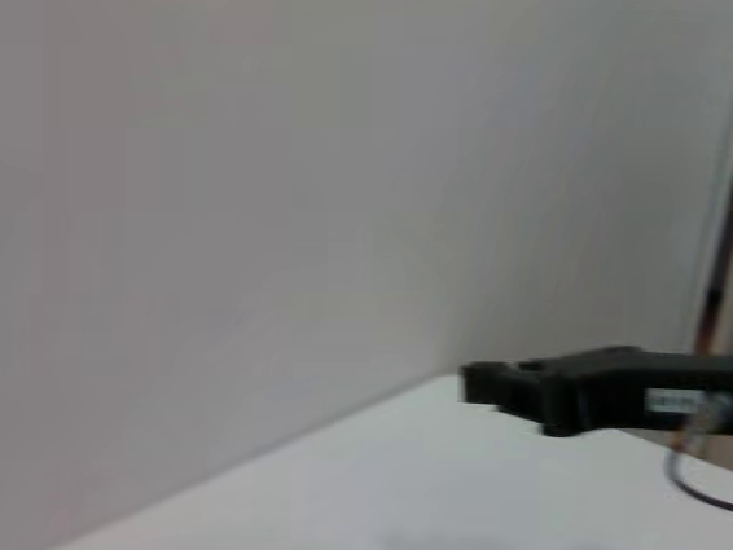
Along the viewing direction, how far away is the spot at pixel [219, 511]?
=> The picture puts the spot at pixel [219, 511] at a depth of 497 mm.
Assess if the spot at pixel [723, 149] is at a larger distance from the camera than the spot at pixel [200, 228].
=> yes
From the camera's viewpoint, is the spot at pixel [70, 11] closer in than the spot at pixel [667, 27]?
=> yes
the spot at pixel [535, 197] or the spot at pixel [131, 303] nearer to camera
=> Out of the spot at pixel [535, 197] and the spot at pixel [131, 303], closest to the camera is the spot at pixel [131, 303].
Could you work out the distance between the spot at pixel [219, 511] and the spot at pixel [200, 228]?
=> The real-world distance between the spot at pixel [219, 511] and the spot at pixel [200, 228] is approximately 179 mm.
